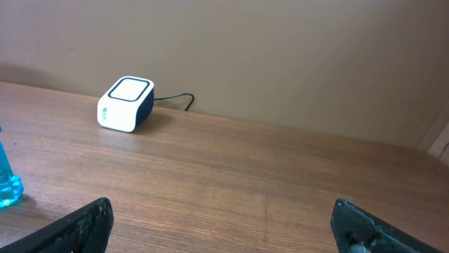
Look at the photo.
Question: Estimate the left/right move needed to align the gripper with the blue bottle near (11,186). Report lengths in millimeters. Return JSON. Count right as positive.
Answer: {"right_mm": -266}

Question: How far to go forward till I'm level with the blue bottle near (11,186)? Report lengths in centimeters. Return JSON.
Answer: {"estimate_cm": 15.2}

